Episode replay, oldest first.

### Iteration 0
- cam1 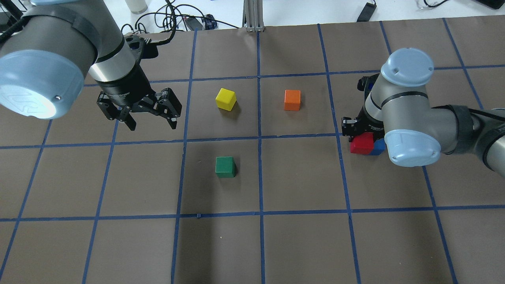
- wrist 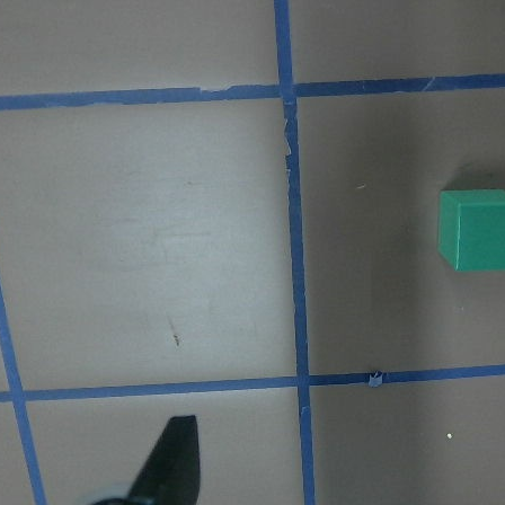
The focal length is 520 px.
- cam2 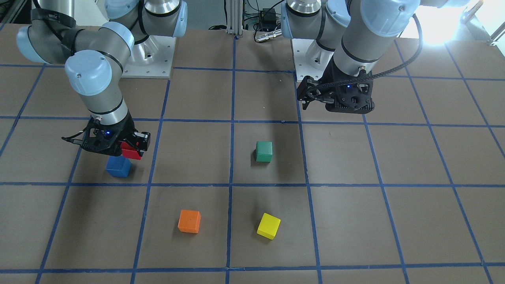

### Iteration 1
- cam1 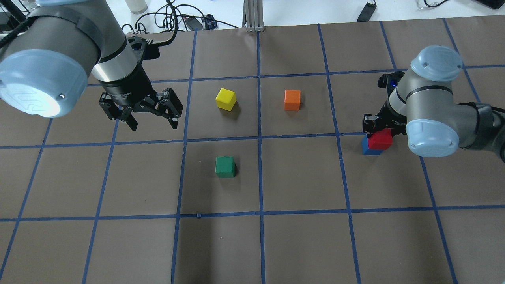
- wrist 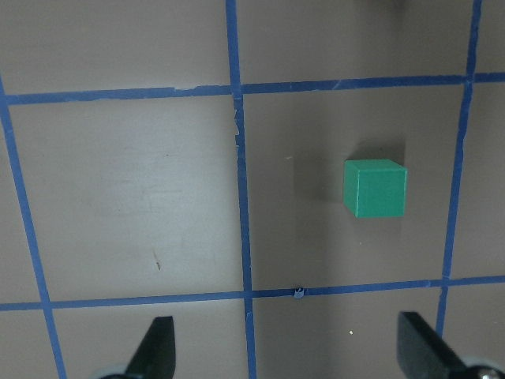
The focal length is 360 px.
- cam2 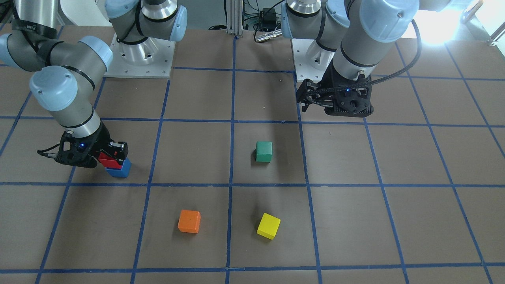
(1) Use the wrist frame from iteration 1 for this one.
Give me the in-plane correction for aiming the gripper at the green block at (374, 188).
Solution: Right 108 millimeters, up 38 millimeters.
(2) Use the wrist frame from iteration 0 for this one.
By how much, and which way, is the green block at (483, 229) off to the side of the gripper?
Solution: Right 108 millimeters.
